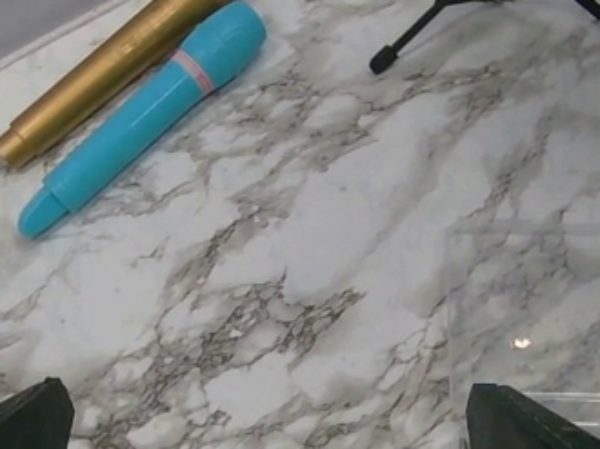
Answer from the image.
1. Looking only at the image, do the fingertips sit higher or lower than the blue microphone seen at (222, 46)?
lower
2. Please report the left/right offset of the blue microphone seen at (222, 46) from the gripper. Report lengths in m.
left 0.052
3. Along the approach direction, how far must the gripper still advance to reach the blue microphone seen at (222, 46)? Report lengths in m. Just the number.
0.402
